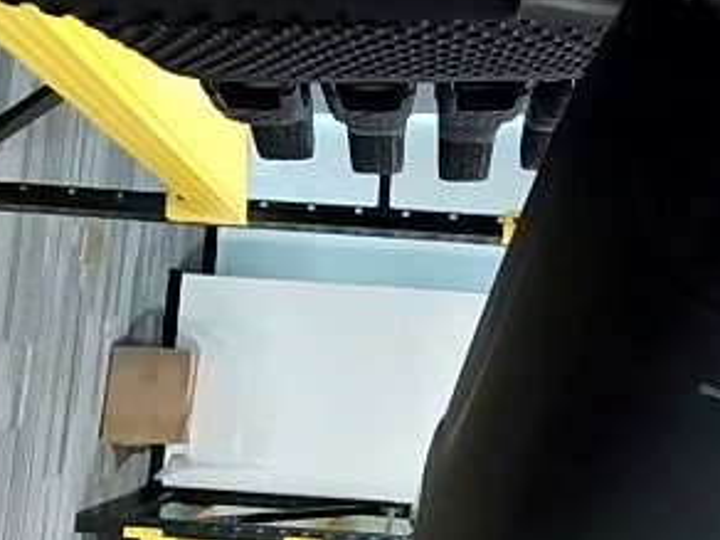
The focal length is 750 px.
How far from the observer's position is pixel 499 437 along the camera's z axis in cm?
7.0

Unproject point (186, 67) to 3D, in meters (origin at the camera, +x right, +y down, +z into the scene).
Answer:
(-0.020, -0.024, 0.088)

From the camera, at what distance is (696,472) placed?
6.1 centimetres

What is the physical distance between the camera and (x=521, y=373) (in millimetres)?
67

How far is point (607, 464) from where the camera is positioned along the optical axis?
63mm

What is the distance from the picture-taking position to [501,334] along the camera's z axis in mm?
70

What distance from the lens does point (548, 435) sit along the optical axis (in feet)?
0.214

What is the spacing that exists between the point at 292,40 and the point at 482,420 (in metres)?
0.044

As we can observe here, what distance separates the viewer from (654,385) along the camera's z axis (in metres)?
0.059

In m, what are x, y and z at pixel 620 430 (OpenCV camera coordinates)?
(0.022, 0.013, 0.062)

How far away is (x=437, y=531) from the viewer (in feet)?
0.261

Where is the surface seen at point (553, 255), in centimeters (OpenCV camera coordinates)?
(1.7, -0.1, 6.3)

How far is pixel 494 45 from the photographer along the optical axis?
0.077 metres
